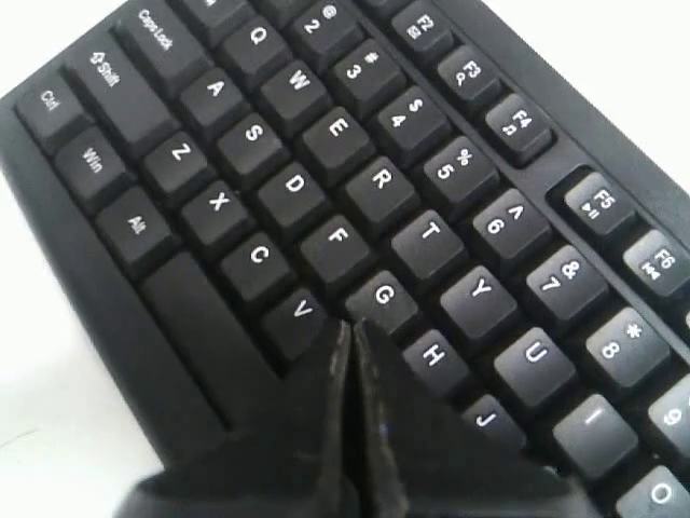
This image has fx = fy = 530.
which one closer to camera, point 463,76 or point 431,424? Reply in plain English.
I'd say point 431,424.
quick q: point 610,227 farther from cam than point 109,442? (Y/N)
N
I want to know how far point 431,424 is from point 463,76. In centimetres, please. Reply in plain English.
Around 9.9 centimeters, point to point.
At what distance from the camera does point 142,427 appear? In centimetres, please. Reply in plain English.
That's 14.2 centimeters.
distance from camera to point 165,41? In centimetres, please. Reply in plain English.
It's about 15.6 centimeters away.
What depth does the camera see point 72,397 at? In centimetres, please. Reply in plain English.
15.3 centimeters or so.
